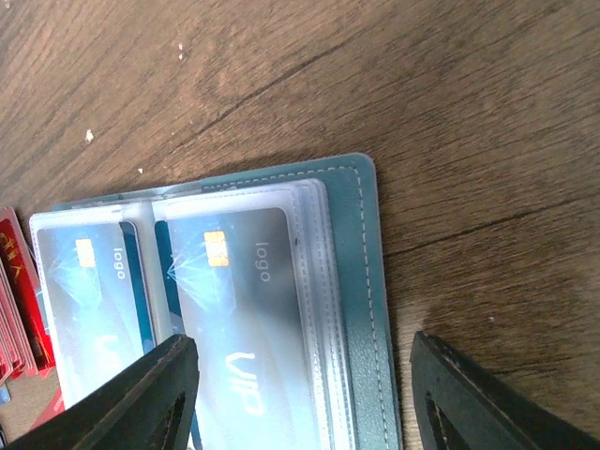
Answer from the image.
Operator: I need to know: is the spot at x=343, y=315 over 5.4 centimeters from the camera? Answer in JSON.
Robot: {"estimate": true}
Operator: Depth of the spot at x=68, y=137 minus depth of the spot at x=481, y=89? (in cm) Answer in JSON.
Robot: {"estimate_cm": 8.1}
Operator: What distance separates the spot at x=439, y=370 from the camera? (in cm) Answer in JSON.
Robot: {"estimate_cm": 8.1}
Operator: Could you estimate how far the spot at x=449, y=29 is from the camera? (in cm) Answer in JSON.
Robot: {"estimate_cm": 8.5}
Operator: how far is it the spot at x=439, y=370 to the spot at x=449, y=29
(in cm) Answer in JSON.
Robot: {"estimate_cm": 7.8}
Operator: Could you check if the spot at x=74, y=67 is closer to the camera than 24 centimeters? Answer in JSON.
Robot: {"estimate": true}
